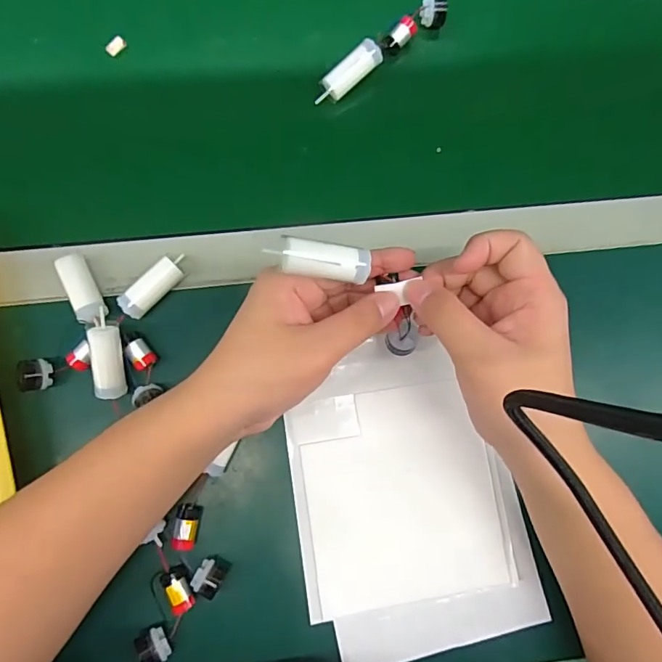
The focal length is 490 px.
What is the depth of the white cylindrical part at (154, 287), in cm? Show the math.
Edge pixels: (122, 312), (184, 254)
Real span ≈ 6.2 cm
Apparent span = √((184 - 122)² + (312 - 254)²) = 85 px
Depth = focal length × real span / apparent span = 490 × 6.2 / 85 = 35.7 cm
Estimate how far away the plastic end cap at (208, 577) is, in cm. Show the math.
Edge pixels: (220, 556), (198, 596)
Real span ≈ 3.1 cm
Apparent span = √((220 - 198)² + (596 - 556)²) = 46 px
Depth = focal length × real span / apparent span = 490 × 3.1 / 46 = 33.0 cm
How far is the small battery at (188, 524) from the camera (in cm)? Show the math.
Edge pixels: (190, 503), (180, 551)
Real span ≈ 3.4 cm
Apparent span = √((190 - 180)² + (551 - 503)²) = 49 px
Depth = focal length × real span / apparent span = 490 × 3.4 / 49 = 34.0 cm
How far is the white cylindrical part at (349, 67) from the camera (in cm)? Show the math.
Edge pixels: (315, 104), (379, 45)
Real span ≈ 6.9 cm
Apparent span = √((379 - 315)² + (104 - 45)²) = 87 px
Depth = focal length × real span / apparent span = 490 × 6.9 / 87 = 38.9 cm
